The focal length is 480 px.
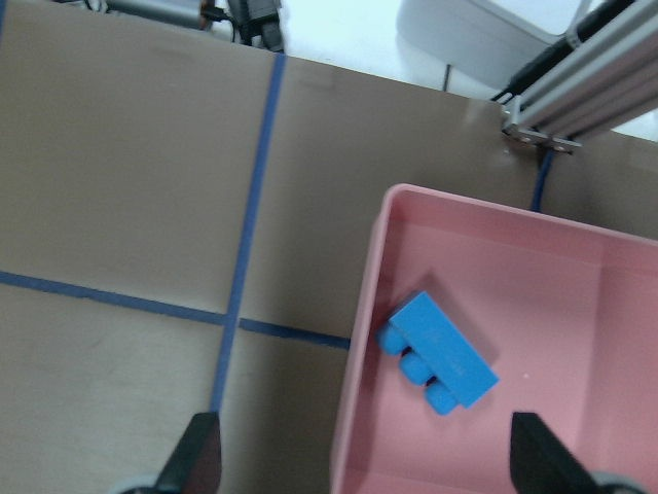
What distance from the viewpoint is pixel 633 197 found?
0.432 m

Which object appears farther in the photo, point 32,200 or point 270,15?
point 270,15

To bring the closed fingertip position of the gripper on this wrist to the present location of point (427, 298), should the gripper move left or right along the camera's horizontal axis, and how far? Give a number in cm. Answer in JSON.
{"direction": "right", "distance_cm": 6.3}

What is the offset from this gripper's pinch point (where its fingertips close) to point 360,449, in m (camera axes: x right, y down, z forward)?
(0.012, 0.113, 0.246)

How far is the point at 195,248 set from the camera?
407 millimetres

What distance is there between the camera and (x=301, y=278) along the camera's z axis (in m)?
0.411

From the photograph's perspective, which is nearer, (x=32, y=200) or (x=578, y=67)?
(x=578, y=67)

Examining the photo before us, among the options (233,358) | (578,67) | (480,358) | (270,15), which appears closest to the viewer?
(578,67)

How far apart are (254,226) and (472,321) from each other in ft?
0.677

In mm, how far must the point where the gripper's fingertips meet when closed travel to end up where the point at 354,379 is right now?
159

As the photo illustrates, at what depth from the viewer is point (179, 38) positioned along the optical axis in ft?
1.353

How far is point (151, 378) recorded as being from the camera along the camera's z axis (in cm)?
40.1

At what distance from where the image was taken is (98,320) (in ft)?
1.313

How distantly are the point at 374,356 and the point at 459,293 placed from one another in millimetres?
91

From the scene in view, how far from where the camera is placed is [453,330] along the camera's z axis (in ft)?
1.244

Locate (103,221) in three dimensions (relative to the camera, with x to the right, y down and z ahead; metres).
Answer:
(-0.193, -0.023, 0.403)

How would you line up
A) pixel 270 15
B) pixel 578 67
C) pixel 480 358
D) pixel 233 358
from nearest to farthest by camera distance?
pixel 578 67
pixel 480 358
pixel 233 358
pixel 270 15

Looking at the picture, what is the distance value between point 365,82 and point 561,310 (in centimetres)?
26.5

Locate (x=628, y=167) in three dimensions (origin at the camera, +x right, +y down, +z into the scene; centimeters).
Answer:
(27.0, -7.4, 43.2)

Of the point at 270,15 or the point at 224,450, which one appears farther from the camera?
the point at 270,15

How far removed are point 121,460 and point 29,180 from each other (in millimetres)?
247

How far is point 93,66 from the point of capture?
1.335 ft

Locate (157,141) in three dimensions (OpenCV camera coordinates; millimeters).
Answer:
(-149, -92, 408)

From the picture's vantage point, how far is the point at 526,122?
387 mm

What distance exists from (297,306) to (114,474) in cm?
20.7

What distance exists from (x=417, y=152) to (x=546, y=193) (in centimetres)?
12.2

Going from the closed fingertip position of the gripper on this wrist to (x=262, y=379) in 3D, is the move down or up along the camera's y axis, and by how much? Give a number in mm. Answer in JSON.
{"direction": "down", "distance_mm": 54}
